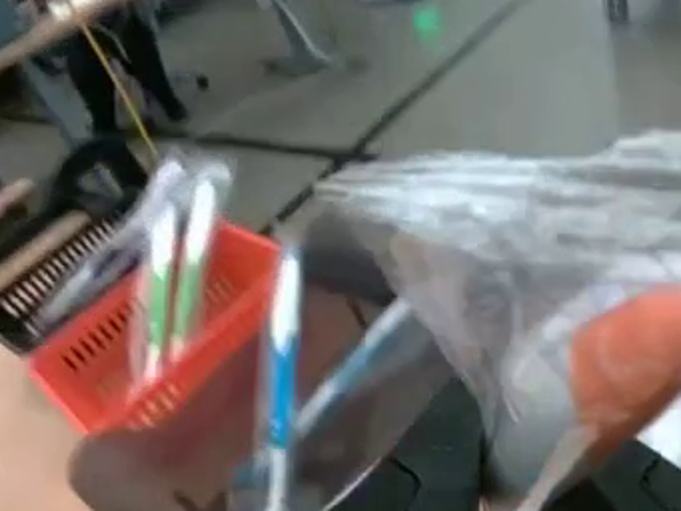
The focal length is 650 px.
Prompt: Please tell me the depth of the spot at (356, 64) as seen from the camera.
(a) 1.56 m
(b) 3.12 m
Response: b

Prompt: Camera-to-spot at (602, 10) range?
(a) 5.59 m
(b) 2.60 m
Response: b

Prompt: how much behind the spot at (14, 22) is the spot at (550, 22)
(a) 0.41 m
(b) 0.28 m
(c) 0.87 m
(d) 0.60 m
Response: d

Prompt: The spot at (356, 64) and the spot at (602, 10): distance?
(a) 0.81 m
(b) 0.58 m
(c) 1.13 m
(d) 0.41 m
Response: c

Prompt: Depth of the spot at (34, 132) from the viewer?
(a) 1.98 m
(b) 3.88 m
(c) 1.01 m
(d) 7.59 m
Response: b

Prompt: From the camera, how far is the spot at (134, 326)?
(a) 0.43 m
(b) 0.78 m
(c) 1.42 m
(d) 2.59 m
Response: a

